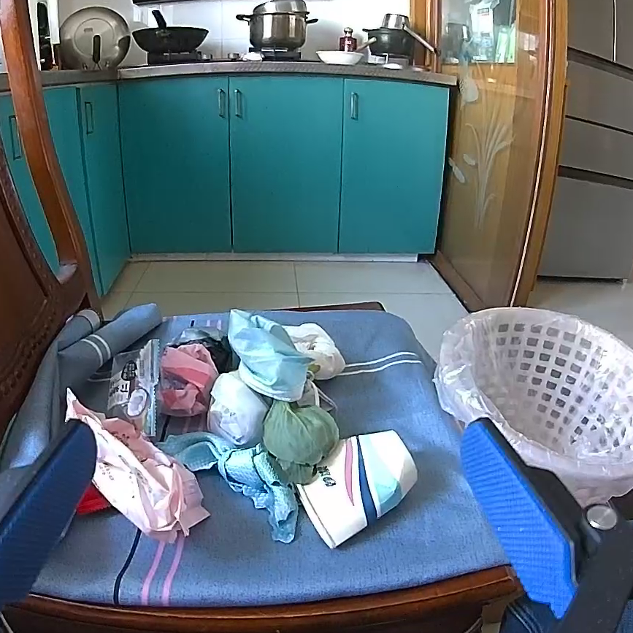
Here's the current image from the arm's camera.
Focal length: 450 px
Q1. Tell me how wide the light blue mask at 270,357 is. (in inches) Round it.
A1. around 3 in

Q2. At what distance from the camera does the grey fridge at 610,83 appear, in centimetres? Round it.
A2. around 132 cm

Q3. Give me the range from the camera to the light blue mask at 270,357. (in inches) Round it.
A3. around 14 in

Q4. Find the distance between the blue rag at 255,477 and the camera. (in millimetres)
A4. around 329 mm

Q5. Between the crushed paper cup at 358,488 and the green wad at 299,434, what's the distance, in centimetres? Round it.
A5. around 6 cm

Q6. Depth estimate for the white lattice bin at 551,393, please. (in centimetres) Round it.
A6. around 51 cm

